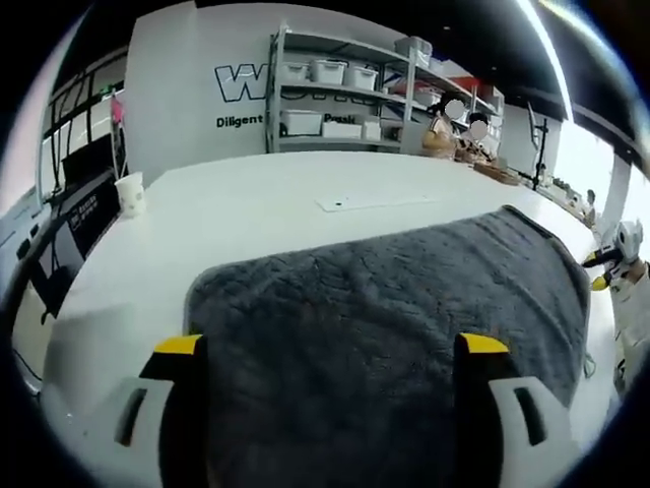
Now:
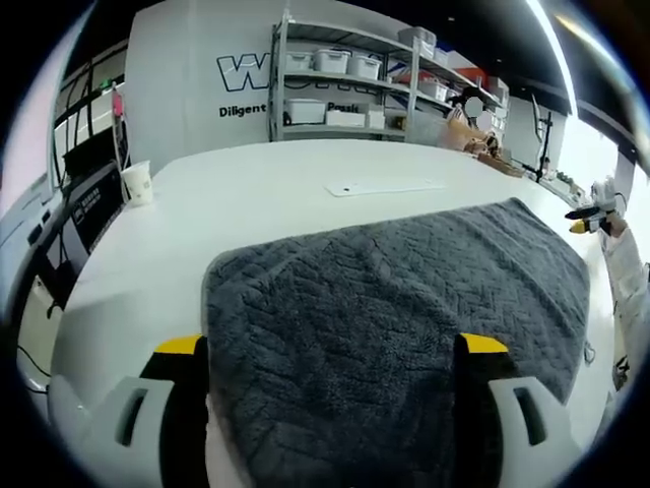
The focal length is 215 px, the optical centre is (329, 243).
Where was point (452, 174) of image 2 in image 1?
[447, 185]
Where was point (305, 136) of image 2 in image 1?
[300, 148]
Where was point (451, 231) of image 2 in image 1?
[445, 246]
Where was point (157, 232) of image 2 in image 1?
[147, 245]
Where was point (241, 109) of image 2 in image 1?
[238, 120]
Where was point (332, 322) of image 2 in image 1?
[314, 345]
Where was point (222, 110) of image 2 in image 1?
[220, 120]
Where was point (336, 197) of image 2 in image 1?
[327, 212]
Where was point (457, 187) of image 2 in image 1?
[452, 198]
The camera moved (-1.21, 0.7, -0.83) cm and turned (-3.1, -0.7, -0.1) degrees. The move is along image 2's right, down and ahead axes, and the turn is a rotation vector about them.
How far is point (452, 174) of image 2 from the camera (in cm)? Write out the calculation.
Same point in image 1: (447, 185)
Lens distortion: too large to triangulate
Estimated depth ≈ 58.7 cm
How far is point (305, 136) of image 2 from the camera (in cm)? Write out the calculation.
Same point in image 1: (300, 148)
Lens distortion: too large to triangulate
Estimated depth ≈ 223.3 cm
